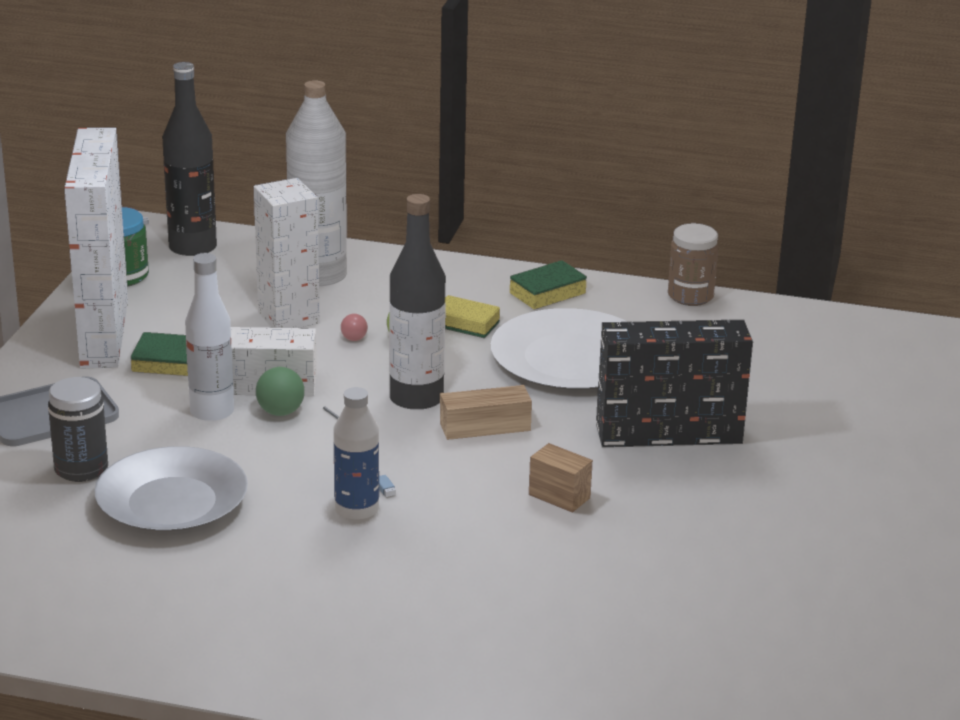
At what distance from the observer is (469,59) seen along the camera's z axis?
6.376 m

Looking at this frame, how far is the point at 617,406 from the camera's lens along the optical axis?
2.713m

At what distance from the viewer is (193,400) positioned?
2775 mm

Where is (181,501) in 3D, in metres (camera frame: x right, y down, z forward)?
(-0.378, 0.179, 2.601)

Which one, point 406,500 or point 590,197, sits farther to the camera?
point 590,197

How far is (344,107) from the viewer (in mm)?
6021

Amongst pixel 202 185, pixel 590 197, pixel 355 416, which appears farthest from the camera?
pixel 590 197

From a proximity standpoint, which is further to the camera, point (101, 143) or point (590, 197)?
point (590, 197)

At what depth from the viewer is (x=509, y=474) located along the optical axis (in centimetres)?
268.1

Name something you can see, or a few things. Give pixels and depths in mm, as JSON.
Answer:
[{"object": "plate", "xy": [171, 487], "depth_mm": 2629}, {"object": "bottle", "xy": [417, 315], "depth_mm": 2745}]

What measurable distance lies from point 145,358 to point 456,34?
231.1 cm

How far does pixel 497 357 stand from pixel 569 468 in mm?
362

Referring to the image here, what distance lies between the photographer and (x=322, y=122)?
301.3cm

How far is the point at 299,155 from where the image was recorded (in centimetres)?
302.5

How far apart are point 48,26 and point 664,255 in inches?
94.43

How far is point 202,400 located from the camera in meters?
2.766

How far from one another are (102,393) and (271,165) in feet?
9.478

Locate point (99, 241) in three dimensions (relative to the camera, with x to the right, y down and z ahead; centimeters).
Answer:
(-51.8, -16.1, 279.9)
